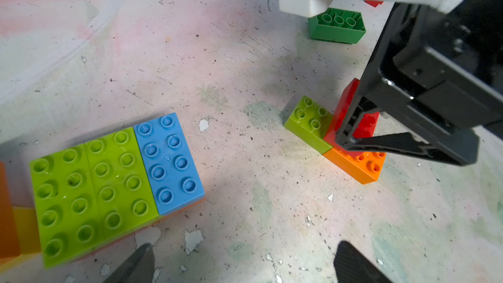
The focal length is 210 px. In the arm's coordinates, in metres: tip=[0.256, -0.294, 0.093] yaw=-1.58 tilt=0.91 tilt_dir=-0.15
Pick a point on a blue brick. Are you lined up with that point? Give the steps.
Blue brick: at (174, 178)
Spot straight below the gripper: (226, 237)
Error right in the picture ~ -0.041 m
Error up in the picture ~ 0.036 m
Picture right, in the arm's axes = (cos(yaw), sin(yaw)) = (cos(-1.58), sin(-1.58)) = (-0.009, -1.000)
Picture up, in the arm's axes = (-sin(yaw), cos(yaw)) = (1.000, -0.009)
Move = error right * picture right + error up * picture up = -0.041 * (-0.009, -1.000) + 0.036 * (1.000, -0.009) = (0.036, 0.041) m
New position = tip + move = (0.256, -0.294) + (0.036, 0.041) = (0.292, -0.253) m
Length of the move = sqrt(0.036**2 + 0.041**2) = 0.055 m
Lined up (within 0.02 m)? 0.055 >= 0.02, so no
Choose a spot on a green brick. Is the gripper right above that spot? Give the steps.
Green brick: at (308, 122)
Spot straight below the gripper: (226, 237)
Error right in the picture ~ 0.071 m
Error up in the picture ~ 0.091 m
Picture right, in the arm's axes = (cos(yaw), sin(yaw)) = (cos(-1.58), sin(-1.58)) = (-0.009, -1.000)
Picture up, in the arm's axes = (-sin(yaw), cos(yaw)) = (1.000, -0.009)
Move = error right * picture right + error up * picture up = 0.071 * (-0.009, -1.000) + 0.091 * (1.000, -0.009) = (0.090, -0.072) m
New position = tip + move = (0.256, -0.294) + (0.090, -0.072) = (0.346, -0.366) m
Length of the move = sqrt(0.090**2 + (-0.072)**2) = 0.115 m
Lined up (within 0.02 m)? 0.115 >= 0.02, so no
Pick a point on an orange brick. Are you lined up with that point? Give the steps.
Orange brick: at (364, 165)
Spot straight below the gripper: (226, 237)
Error right in the picture ~ 0.121 m
Error up in the picture ~ 0.054 m
Picture right, in the arm's axes = (cos(yaw), sin(yaw)) = (cos(-1.58), sin(-1.58)) = (-0.009, -1.000)
Picture up, in the arm's axes = (-sin(yaw), cos(yaw)) = (1.000, -0.009)
Move = error right * picture right + error up * picture up = 0.121 * (-0.009, -1.000) + 0.054 * (1.000, -0.009) = (0.053, -0.121) m
New position = tip + move = (0.256, -0.294) + (0.053, -0.121) = (0.309, -0.415) m
Length of the move = sqrt(0.053**2 + (-0.121)**2) = 0.132 m
Lined up (within 0.02 m)? 0.132 >= 0.02, so no
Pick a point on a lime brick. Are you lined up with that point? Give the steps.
Lime brick: at (126, 204)
Spot straight below the gripper: (226, 237)
Error right in the picture ~ -0.068 m
Error up in the picture ~ 0.019 m
Picture right, in the arm's axes = (cos(yaw), sin(yaw)) = (cos(-1.58), sin(-1.58)) = (-0.009, -1.000)
Picture up, in the arm's axes = (-sin(yaw), cos(yaw)) = (1.000, -0.009)
Move = error right * picture right + error up * picture up = -0.068 * (-0.009, -1.000) + 0.019 * (1.000, -0.009) = (0.020, 0.068) m
New position = tip + move = (0.256, -0.294) + (0.020, 0.068) = (0.276, -0.226) m
Length of the move = sqrt(0.020**2 + 0.068**2) = 0.071 m
Lined up (within 0.02 m)? 0.071 >= 0.02, so no
